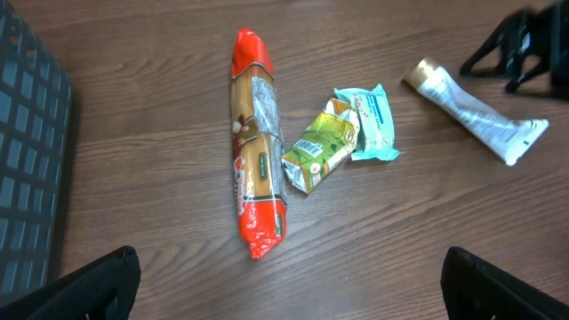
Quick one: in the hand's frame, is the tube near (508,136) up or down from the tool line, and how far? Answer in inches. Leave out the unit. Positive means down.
3.0
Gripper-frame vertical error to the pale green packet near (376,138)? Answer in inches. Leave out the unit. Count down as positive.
2.8
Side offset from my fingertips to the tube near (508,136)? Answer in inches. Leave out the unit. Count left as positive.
-12.5
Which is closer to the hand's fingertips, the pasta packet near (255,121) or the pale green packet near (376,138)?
pasta packet
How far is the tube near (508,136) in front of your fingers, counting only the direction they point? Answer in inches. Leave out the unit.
12.2
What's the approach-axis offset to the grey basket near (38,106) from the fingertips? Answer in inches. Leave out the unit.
8.8
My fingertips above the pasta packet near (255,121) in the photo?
no
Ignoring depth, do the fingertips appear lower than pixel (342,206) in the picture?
yes
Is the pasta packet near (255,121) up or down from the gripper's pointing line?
down
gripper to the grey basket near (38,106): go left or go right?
left
